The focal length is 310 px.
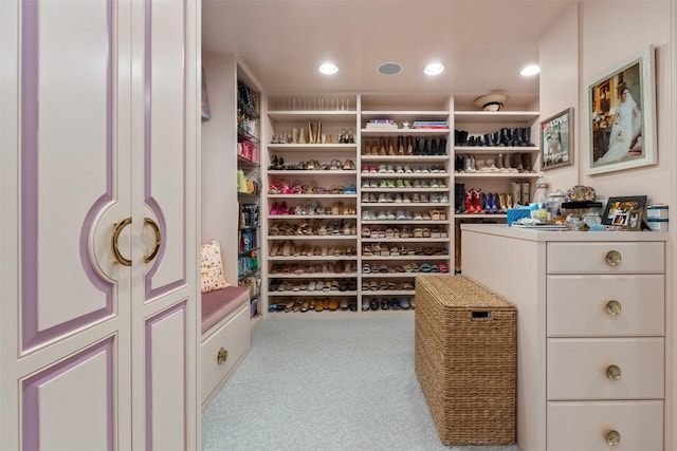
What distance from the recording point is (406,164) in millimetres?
3562

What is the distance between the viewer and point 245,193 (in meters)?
2.86

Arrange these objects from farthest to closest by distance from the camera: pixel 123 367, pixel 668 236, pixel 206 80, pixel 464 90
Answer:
pixel 464 90 → pixel 206 80 → pixel 668 236 → pixel 123 367

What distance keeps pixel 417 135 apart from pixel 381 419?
284 centimetres

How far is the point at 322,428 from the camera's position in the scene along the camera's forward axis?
5.04 feet

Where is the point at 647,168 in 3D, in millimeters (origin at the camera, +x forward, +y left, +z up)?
(1319, -1304, 241)

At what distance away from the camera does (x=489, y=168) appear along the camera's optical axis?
11.2 feet

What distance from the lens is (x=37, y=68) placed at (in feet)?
1.72

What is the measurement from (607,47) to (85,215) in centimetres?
222

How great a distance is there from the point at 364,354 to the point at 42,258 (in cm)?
217

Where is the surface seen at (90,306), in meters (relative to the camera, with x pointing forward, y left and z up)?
(0.63, 0.50, -0.16)

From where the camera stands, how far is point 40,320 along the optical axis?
0.54m

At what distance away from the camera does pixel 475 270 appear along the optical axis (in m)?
1.92

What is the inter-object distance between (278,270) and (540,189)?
98.5 inches

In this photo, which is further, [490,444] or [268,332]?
[268,332]

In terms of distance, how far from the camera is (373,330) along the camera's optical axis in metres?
2.92

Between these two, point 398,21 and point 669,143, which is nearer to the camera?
point 669,143

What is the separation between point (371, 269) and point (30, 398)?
3016 mm

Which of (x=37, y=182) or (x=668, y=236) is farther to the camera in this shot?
(x=668, y=236)

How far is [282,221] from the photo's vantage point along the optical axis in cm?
356

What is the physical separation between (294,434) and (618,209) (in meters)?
1.81

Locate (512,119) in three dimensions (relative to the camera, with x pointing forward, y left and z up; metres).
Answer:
(3.58, -1.99, 1.21)

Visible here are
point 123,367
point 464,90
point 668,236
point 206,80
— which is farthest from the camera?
point 464,90
